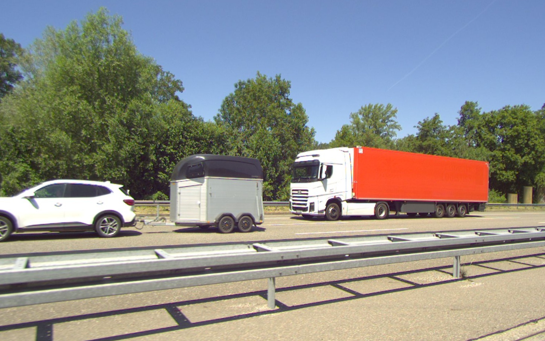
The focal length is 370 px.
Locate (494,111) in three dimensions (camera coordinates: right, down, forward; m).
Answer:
(32.27, -8.21, 54.77)

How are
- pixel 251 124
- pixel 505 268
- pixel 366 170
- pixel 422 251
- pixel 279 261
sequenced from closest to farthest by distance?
pixel 279 261 → pixel 422 251 → pixel 505 268 → pixel 366 170 → pixel 251 124

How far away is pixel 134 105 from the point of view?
74.7 feet

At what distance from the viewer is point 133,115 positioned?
22.3 m

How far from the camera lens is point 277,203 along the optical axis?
1396 cm

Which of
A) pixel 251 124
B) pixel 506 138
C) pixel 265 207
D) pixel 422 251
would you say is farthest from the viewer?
pixel 506 138

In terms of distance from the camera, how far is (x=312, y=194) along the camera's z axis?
22000 millimetres

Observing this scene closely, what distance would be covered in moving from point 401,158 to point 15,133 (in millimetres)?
23354

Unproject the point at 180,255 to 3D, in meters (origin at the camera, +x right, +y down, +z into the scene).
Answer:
(-0.92, 0.81, 3.58)

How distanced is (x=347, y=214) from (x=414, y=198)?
20.6 feet

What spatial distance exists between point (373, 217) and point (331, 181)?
3271mm

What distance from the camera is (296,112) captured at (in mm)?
34327

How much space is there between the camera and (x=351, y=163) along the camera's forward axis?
20899 mm

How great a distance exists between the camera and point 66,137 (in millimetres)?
21302

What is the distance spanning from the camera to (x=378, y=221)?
59.4 ft

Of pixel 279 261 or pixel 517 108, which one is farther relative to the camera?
pixel 517 108

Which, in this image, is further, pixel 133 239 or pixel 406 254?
pixel 133 239

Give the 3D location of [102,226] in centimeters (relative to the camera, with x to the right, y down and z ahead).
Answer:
(-506, 160, 1069)

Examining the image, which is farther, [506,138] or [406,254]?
[506,138]

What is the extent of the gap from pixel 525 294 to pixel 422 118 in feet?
163

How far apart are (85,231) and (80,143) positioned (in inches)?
510

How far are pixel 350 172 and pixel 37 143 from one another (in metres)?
18.7

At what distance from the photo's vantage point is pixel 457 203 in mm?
26371
